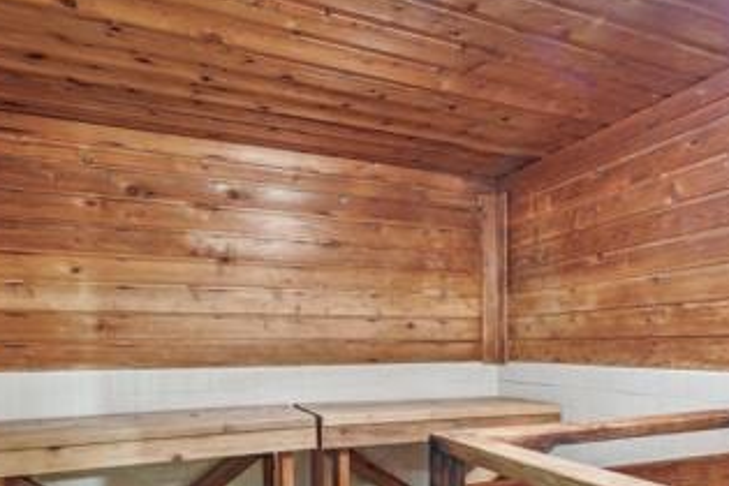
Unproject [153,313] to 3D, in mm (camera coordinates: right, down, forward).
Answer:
(-1004, 345, 2332)

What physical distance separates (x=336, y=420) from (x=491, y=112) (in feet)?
4.83

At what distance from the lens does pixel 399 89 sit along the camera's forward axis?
2.14 meters

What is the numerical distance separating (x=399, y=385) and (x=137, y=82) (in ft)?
6.24

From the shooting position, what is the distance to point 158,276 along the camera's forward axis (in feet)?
7.74

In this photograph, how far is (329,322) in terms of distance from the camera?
2656mm

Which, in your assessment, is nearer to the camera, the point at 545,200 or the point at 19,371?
the point at 19,371

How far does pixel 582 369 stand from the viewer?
2.54 m

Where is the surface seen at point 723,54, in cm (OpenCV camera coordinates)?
(125, -63, 204)

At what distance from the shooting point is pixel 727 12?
71.0 inches

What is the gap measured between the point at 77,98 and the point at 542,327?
246 centimetres

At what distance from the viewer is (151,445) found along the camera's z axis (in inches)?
69.8

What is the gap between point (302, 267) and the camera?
2637 millimetres

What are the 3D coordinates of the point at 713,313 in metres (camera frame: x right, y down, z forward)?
(1.32, 0.29, 2.05)

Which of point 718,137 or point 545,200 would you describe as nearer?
point 718,137

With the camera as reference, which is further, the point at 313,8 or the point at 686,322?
the point at 686,322

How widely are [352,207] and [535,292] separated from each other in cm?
111

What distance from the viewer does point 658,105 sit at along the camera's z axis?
7.77 ft

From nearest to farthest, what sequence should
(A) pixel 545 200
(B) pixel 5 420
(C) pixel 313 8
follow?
1. (C) pixel 313 8
2. (B) pixel 5 420
3. (A) pixel 545 200

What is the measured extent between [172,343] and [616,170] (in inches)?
87.4

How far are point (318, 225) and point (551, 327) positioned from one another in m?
1.35

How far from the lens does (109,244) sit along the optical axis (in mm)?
2289

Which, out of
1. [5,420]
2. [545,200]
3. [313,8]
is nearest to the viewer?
[313,8]
